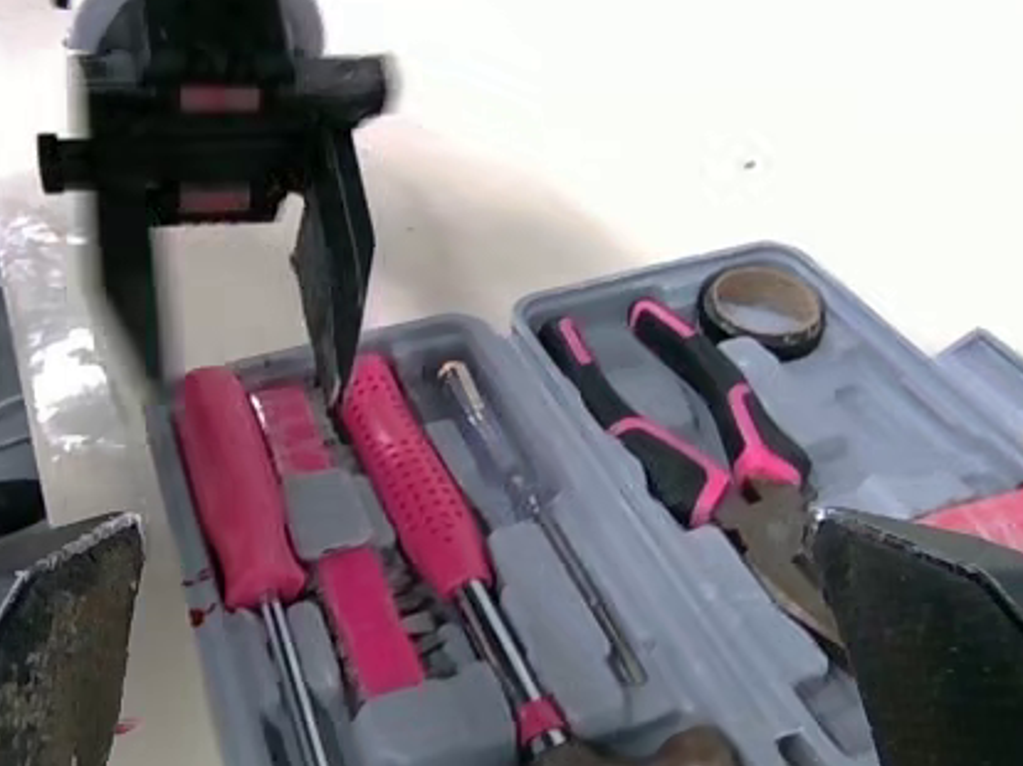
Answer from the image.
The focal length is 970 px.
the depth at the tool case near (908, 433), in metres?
The camera is 0.298 metres from the tool case near (908, 433).
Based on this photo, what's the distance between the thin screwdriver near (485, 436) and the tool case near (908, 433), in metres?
Best guess: 0.131 metres.
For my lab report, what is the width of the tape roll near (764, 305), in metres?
Around 0.042 metres across.
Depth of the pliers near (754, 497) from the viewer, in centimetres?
Depth: 27.7 centimetres.
